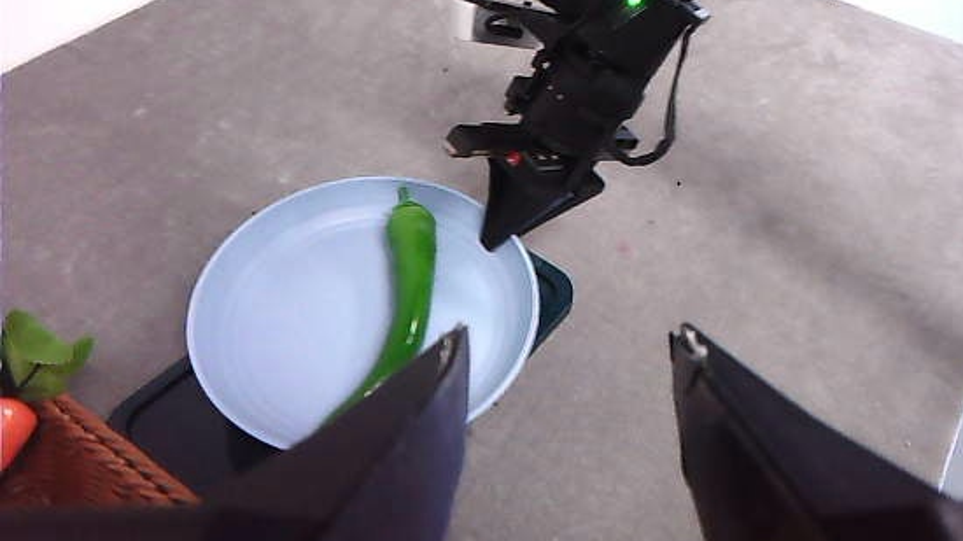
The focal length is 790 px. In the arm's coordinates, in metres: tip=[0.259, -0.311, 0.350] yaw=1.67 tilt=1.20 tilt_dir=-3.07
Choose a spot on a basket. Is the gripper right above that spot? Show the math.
Basket: at (79, 463)
Going straight down, the gripper lands: below the picture
Gap right in the picture ~ -0.231 m
Gap up in the picture ~ 0.130 m
Picture right, in the arm's axes = (cos(yaw), sin(yaw)) = (cos(1.67), sin(1.67)) = (-0.099, 0.995)
Picture up, in the arm's axes = (-sin(yaw), cos(yaw)) = (-0.995, -0.099)
Move = gap right * picture right + gap up * picture up = -0.231 * (-0.099, 0.995) + 0.130 * (-0.995, -0.099) = (-0.106, -0.243) m
Target = tip + move = (0.259, -0.311) + (-0.106, -0.243) = (0.153, -0.554) m
Length of the move = sqrt((-0.106)**2 + (-0.243)**2) = 0.265 m
Lined up (within 0.02 m)? 0.265 >= 0.02, so no
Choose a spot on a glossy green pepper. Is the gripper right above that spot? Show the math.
Glossy green pepper: at (405, 289)
Going straight down, the gripper lands: below the picture
Gap right in the picture ~ -0.091 m
Gap up in the picture ~ 0.260 m
Picture right, in the arm's axes = (cos(yaw), sin(yaw)) = (cos(1.67), sin(1.67)) = (-0.099, 0.995)
Picture up, in the arm's axes = (-sin(yaw), cos(yaw)) = (-0.995, -0.099)
Move = gap right * picture right + gap up * picture up = -0.091 * (-0.099, 0.995) + 0.260 * (-0.995, -0.099) = (-0.250, -0.116) m
Target = tip + move = (0.259, -0.311) + (-0.250, -0.116) = (0.009, -0.427) m
Length of the move = sqrt((-0.250)**2 + (-0.116)**2) = 0.276 m
Lined up (within 0.02 m)? 0.276 >= 0.02, so no
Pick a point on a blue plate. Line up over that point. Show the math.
Blue plate: at (282, 298)
Going straight down, the gripper lands: below the picture
Gap right in the picture ~ -0.169 m
Gap up in the picture ~ 0.258 m
Picture right, in the arm's axes = (cos(yaw), sin(yaw)) = (cos(1.67), sin(1.67)) = (-0.099, 0.995)
Picture up, in the arm's axes = (-sin(yaw), cos(yaw)) = (-0.995, -0.099)
Move = gap right * picture right + gap up * picture up = -0.169 * (-0.099, 0.995) + 0.258 * (-0.995, -0.099) = (-0.240, -0.194) m
Target = tip + move = (0.259, -0.311) + (-0.240, -0.194) = (0.019, -0.505) m
Length of the move = sqrt((-0.240)**2 + (-0.194)**2) = 0.309 m
Lined up before moving (within 0.02 m)? 0.309 >= 0.02, so no
